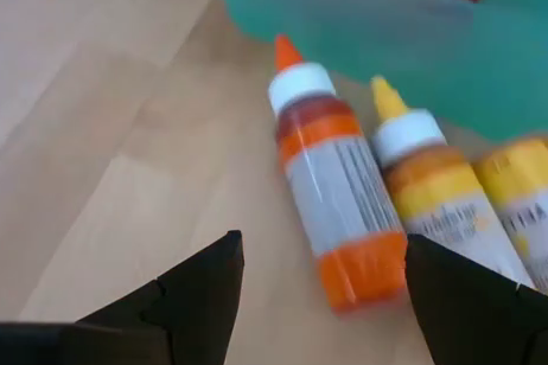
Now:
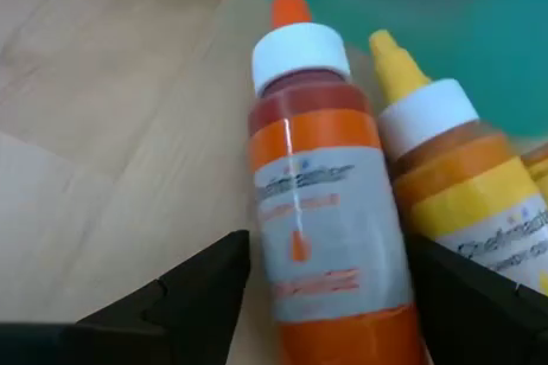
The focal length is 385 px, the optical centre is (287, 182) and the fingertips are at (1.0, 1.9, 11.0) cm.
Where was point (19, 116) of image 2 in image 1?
[150, 152]
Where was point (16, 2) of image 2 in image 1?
[147, 82]
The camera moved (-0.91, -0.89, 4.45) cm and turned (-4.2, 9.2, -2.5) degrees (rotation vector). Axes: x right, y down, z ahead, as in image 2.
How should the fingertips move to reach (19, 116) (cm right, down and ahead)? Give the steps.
Same point in image 1: (150, 152)
Lens distortion: small
Corrected for the turn = (150, 152) rotated by (4.2, -9.2, 2.5) degrees = (76, 112)
Shift in x = 76 - 19 = 57 px
Pixels from centre = 76 - 287 = -211 px
Depth = (focal length * move right - pixels from centre * move ahead) / shift = (385 * (-0.91) - (-211) * 4.45) / 57 = (-350.35 - (-938.95)) / 57 = 588.6 / 57 = 10.3 cm
Right of the camera = (x - centre x) * depth / focal length = (19 - 287) * 10.3 / 385 = -7.2 cm
Down from the camera = (y - centre y) * depth / focal length = (116 - 182) * 10.3 / 385 = -1.8 cm
Offset = (right, down, depth) - fingertips = (-7.2, -1.8, 10.3) - (1.0, 1.9, 11.0) = (-8.2, -3.7, -0.7) cm
Between the fingers? no
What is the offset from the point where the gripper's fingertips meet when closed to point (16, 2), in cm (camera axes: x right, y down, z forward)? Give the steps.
Same point in image 1: (147, 82)
Lens distortion: small
Corrected for the turn = (147, 82) rotated by (4.2, -9.2, 2.5) degrees = (73, 34)
Shift in x = 73 - 16 = 57 px
Pixels from centre = 73 - 287 = -214 px
Depth = (focal length * move right - pixels from centre * move ahead) / shift = (385 * (-0.91) - (-214) * 4.45) / 57 = (-350.35 - (-952.3)) / 57 = 601.95 / 57 = 10.6 cm
Right of the camera = (x - centre x) * depth / focal length = (16 - 287) * 10.6 / 385 = -7.5 cm
Down from the camera = (y - centre y) * depth / focal length = (2 - 182) * 10.6 / 385 = -5.0 cm
Offset = (right, down, depth) - fingertips = (-7.5, -5.0, 10.6) - (1.0, 1.9, 11.0) = (-8.5, -6.9, -0.4) cm
Between the fingers? no
